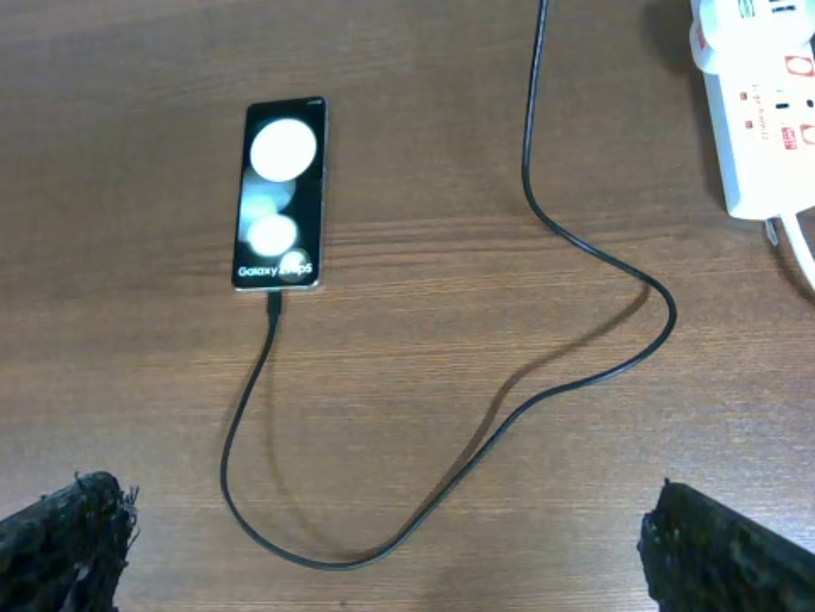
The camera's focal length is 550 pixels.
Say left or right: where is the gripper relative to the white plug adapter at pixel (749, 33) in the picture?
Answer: Left.
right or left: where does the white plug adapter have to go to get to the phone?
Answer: Left.
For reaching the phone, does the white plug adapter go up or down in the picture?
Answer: Down.
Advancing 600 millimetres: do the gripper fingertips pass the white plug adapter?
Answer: Yep.
